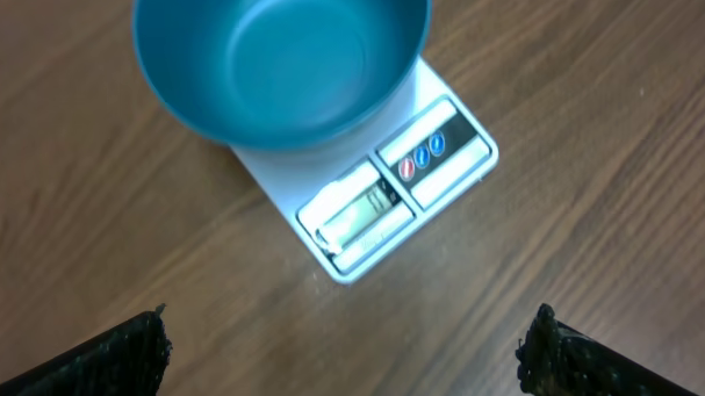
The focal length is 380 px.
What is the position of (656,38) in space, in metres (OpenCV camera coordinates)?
(0.240, -0.126, 0.296)

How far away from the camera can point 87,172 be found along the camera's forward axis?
0.306 meters

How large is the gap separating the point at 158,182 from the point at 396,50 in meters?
0.209

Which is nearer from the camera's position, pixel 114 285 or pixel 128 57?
pixel 114 285

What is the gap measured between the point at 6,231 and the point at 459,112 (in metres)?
0.370

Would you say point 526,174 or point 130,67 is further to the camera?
point 130,67

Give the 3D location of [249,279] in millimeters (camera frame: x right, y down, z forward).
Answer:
(-77, 61, 281)

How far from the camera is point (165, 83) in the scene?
21.5cm

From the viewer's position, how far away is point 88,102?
0.318 m

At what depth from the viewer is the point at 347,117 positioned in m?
0.256

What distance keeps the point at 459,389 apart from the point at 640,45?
0.298 m

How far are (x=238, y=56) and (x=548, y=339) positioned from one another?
0.263 m

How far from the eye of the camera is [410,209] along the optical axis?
268 millimetres

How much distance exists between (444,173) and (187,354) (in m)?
0.229

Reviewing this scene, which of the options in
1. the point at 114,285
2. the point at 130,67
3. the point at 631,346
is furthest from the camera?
the point at 130,67

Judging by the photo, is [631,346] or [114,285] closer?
[631,346]

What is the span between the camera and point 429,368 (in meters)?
0.262

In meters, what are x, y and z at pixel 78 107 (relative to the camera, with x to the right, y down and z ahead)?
(-0.233, -0.077, 0.318)

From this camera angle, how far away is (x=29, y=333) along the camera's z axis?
0.285m

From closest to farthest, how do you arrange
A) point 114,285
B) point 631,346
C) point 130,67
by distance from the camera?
point 631,346, point 114,285, point 130,67

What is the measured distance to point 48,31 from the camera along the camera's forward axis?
33.5 centimetres

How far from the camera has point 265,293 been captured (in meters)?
0.279

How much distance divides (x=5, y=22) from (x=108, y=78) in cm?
12.0
